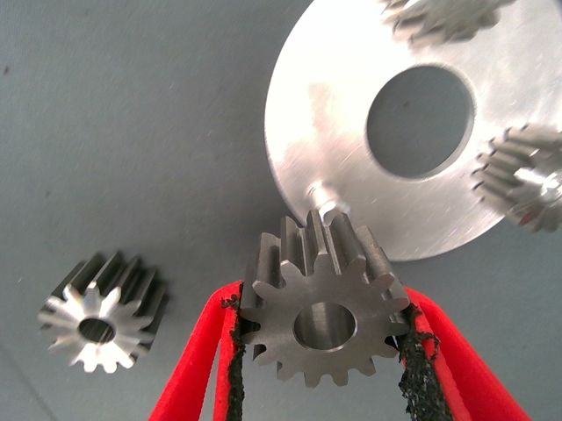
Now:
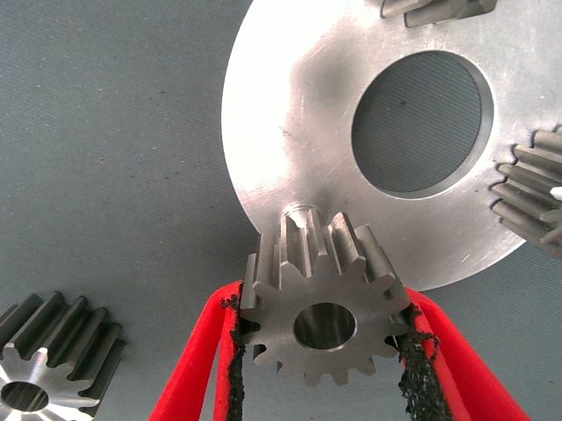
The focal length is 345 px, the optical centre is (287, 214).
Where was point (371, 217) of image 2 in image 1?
[378, 195]
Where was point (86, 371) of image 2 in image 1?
[147, 311]
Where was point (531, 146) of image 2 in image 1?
[505, 141]
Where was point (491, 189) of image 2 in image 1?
[473, 174]
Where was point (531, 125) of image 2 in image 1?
[505, 125]
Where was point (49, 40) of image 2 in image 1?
[136, 47]
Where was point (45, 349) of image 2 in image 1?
[119, 288]
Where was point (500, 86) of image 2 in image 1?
[482, 93]
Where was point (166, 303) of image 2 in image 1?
[206, 264]
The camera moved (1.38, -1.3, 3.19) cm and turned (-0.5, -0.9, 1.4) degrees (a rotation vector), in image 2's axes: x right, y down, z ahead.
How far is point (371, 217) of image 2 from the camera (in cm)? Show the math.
Same point in image 1: (378, 195)
Lens distortion: small
Without the rotation = (378, 195) rotated by (0.5, 0.9, -1.4) degrees = (383, 190)
Disparity in y = 190 - 217 = -27 px
Pixels from centre = 190 - 214 = -24 px
Depth = (focal length × move down - pixels from centre × move ahead) / disparity = (345 × (-1.3) - (-24) × 3.19) / (-27) = (-448.5 - (-76.56)) / (-27) = -371.94 / (-27) = 13.8 cm
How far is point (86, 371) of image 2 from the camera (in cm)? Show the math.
Same point in image 1: (147, 311)
Lens distortion: small
Without the rotation = (147, 311) rotated by (0.5, 0.9, -1.4) degrees = (156, 310)
Disparity in x = 156 - 86 = 70 px
Pixels from centre = 156 - 287 = -131 px
Depth = (focal length × move right - pixels from centre × move ahead) / disparity = (345 × 1.38 - (-131) × 3.19) / 70 = (476.1 - (-417.89)) / 70 = 893.99 / 70 = 12.8 cm
